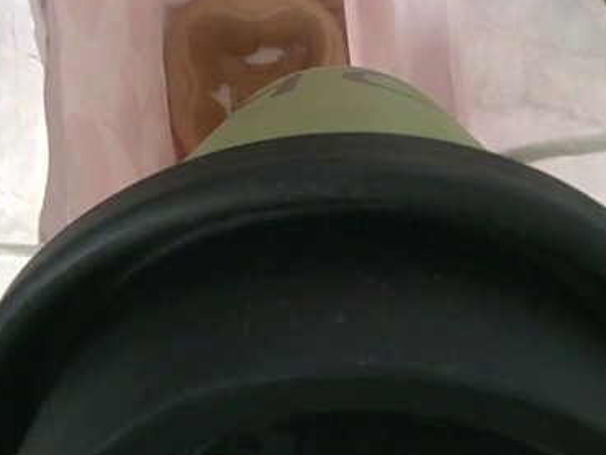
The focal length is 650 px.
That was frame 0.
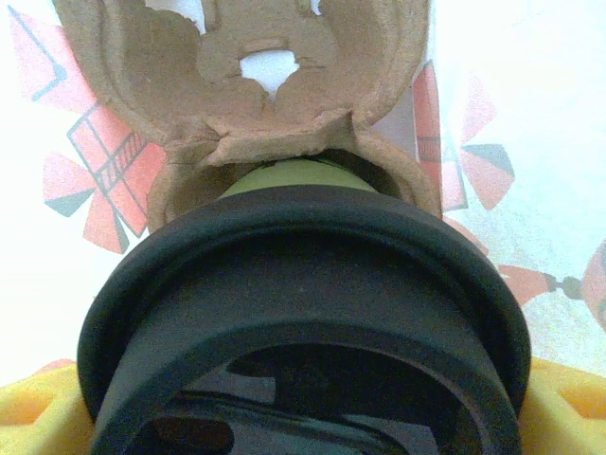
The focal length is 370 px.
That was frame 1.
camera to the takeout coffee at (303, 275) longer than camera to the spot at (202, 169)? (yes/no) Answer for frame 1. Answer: no
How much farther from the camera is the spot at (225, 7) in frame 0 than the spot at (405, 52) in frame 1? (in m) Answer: 0.266 m
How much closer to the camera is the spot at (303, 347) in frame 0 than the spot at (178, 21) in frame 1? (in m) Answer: 0.092 m
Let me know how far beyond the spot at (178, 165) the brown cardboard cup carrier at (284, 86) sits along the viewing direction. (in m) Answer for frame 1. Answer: roughly 0.025 m
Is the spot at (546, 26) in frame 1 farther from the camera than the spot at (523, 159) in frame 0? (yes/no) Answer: no
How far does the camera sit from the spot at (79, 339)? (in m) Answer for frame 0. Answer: roughly 0.065 m
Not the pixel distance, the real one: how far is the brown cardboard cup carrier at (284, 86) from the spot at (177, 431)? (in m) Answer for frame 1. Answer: roughly 0.128 m
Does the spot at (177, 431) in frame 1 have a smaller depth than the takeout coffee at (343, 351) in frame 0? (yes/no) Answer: no
